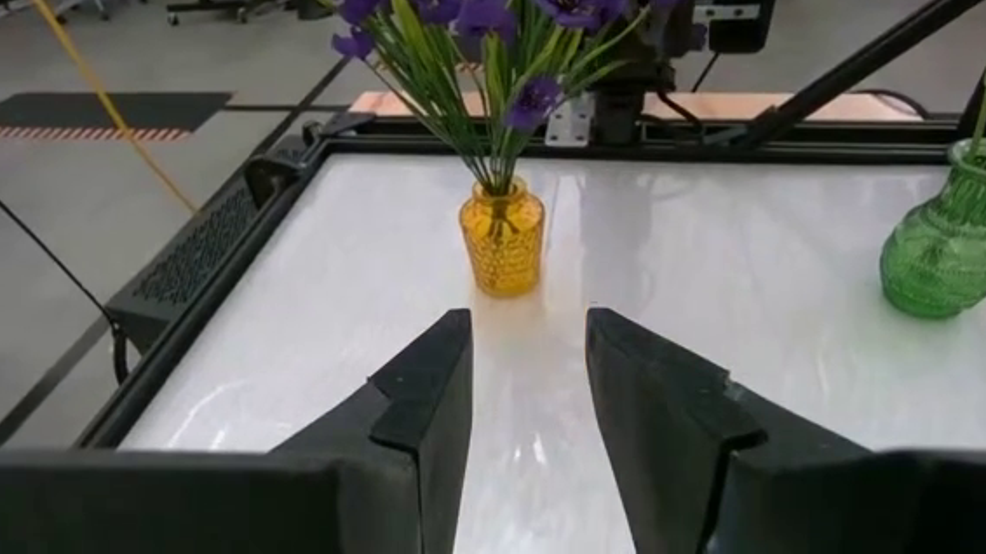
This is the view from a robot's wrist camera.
- If a sheet were pulled sideways across the picture so it covered the green vase at [946, 249] before the amber vase at [502, 241], which side would it come from, left or right?
- right
- Always grabbing the rightmost remaining item in view, which of the amber vase at [502, 241] or the green vase at [946, 249] gets picked second?
- the amber vase
